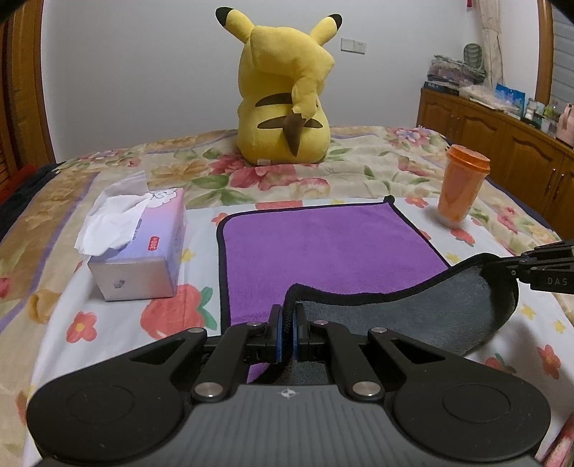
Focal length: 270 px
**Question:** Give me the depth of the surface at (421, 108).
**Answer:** Roughly 1.63 meters.

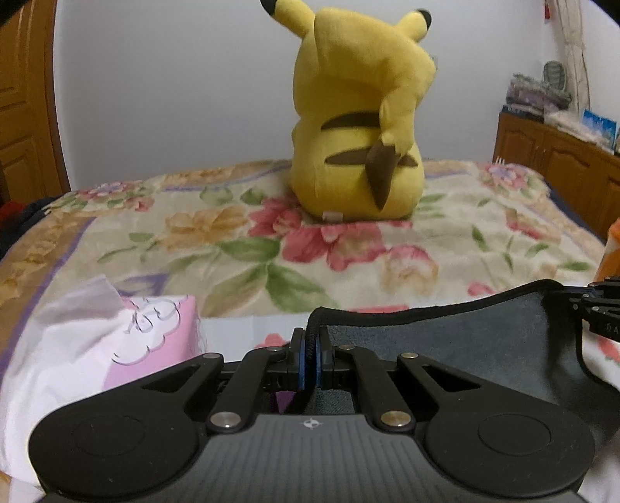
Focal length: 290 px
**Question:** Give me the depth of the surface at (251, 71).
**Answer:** Roughly 1.10 meters.

